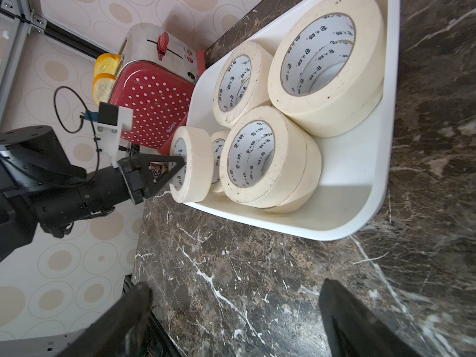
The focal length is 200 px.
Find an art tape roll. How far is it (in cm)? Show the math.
Location: (247, 92)
Edges: (240, 117), (245, 42)
Size in pixels = sqrt((245 - 240)^2 + (117 - 42)^2) = 75 px
Physical size ≈ 11.0 cm
Distance = focal length * physical size / size in pixels = 200 * 11.0 / 75 = 29.3 cm
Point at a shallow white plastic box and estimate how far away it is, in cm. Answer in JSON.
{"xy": [346, 201], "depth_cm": 22.7}
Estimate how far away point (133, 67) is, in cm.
40.5
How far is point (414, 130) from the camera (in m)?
0.20
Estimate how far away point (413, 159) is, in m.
0.19
